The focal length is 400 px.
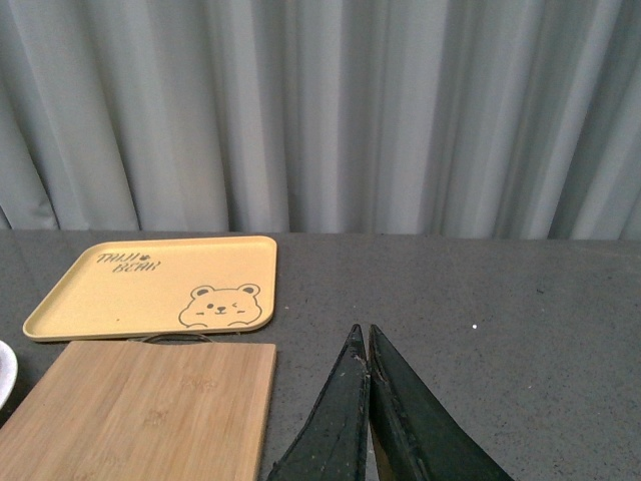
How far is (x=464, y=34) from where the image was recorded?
0.582 meters

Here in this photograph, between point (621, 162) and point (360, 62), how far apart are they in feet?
1.426

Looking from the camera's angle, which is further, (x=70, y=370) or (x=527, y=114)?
(x=527, y=114)

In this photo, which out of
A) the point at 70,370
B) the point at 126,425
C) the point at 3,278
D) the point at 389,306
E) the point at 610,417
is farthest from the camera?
the point at 3,278

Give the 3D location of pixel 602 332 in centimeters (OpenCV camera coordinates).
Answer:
(35.0, 10.8, 49.1)

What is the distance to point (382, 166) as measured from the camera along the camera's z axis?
69.6 centimetres

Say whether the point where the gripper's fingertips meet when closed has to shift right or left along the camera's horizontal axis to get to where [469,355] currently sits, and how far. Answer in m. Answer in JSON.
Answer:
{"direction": "right", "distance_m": 0.162}

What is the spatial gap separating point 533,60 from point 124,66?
60.1 cm

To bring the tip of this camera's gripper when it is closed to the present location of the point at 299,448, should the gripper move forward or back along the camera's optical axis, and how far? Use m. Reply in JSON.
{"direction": "back", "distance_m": 0.038}

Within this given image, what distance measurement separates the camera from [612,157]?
619 millimetres

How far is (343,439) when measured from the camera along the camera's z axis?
6.4cm

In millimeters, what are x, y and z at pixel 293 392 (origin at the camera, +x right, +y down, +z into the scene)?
(-28, 151, 410)

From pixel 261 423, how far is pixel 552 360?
33.1 cm

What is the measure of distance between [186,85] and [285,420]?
19.43 inches

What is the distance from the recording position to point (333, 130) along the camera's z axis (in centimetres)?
63.9

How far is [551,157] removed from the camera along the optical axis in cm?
63.8

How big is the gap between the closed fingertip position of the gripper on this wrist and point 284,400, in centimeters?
33.2

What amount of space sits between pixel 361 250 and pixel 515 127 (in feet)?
1.016

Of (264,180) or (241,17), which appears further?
(264,180)

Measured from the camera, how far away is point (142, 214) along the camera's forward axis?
0.726 metres

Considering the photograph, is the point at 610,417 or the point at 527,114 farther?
the point at 527,114

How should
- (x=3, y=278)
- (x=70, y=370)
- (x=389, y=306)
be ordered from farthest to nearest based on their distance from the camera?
1. (x=3, y=278)
2. (x=389, y=306)
3. (x=70, y=370)

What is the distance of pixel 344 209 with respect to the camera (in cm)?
71.5

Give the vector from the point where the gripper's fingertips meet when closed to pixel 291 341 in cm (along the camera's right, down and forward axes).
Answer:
(-4.3, 9.2, 37.8)

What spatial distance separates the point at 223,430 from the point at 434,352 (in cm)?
24.7

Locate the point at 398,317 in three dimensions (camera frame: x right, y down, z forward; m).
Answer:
(0.100, 0.093, 0.516)

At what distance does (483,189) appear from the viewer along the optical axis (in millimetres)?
673
